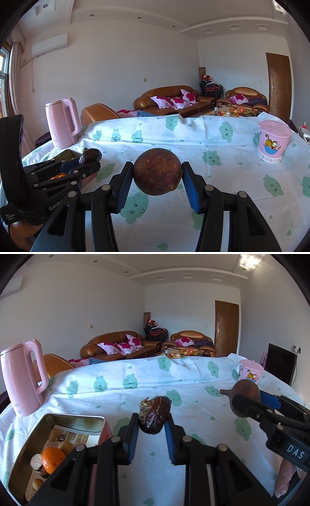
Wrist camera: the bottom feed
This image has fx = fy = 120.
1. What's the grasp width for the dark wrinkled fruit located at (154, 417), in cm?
About 2.7 centimeters.
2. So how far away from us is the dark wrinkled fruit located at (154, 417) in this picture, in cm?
About 10.1 centimeters.
